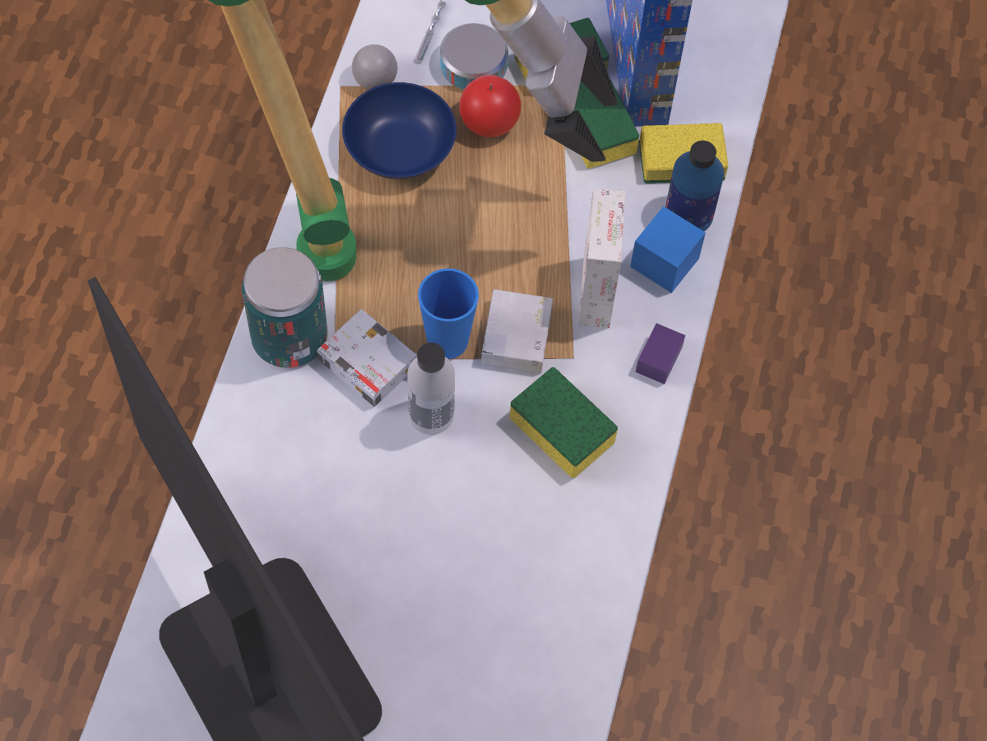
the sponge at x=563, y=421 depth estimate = 2.1 meters
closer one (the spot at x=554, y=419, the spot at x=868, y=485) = the spot at x=554, y=419
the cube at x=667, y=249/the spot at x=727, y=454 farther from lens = the spot at x=727, y=454
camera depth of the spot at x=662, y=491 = 2.1 meters
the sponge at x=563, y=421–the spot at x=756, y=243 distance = 1.0 meters
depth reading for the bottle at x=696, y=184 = 2.2 meters
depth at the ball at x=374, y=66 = 2.3 meters
